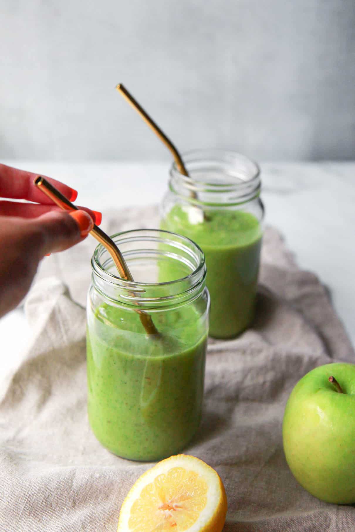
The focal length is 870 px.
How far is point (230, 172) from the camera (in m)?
0.737
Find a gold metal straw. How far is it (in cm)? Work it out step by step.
Location: (102, 241)
Edges: (40, 175), (158, 333)
Size in pixels = √((158 - 40)² + (333 - 175)²) = 197 px
True size ≈ 11.3 cm
Distance = focal length · true size / size in pixels = 870 · 11.3 / 197 = 49.9 cm
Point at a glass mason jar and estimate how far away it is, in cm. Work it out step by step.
Location: (139, 358)
Edges: (141, 459), (152, 229)
Size in pixels = √((152 - 141)² + (459 - 229)²) = 230 px
True size ≈ 14.1 cm
Distance = focal length · true size / size in pixels = 870 · 14.1 / 230 = 53.3 cm
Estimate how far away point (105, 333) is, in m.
0.529
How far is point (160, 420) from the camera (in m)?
0.539
